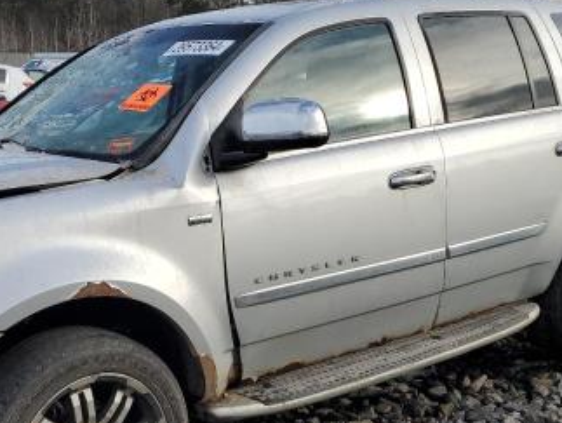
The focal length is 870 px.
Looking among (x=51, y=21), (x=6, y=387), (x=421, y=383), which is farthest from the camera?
(x=51, y=21)

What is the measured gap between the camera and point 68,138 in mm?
3340

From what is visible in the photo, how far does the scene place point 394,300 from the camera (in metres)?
3.61

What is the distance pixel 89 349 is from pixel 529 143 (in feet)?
7.76

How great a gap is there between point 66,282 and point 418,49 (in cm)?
194

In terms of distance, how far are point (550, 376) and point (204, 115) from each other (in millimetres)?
2537

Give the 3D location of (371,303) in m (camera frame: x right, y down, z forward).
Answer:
(0.36, 0.37, 3.52)

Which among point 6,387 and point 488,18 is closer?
point 6,387

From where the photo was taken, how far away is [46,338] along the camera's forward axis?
264cm

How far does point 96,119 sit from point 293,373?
1.25 metres

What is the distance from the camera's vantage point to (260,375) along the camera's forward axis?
325 cm

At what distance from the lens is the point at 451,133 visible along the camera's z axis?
12.5 feet

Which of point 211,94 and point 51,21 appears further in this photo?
point 51,21

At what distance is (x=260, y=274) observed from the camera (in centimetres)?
312

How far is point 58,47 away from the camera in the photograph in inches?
2271

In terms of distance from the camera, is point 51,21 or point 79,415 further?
point 51,21

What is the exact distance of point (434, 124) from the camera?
3.76 metres

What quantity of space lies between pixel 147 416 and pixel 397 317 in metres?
1.27

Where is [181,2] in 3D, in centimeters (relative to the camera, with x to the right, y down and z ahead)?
(-700, -1455, 6176)

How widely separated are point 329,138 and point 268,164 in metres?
0.35

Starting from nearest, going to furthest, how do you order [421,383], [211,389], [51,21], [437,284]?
[211,389], [437,284], [421,383], [51,21]

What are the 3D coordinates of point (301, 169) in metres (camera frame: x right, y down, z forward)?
(0.07, -0.15, 3.25)

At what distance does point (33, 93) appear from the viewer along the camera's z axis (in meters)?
4.06
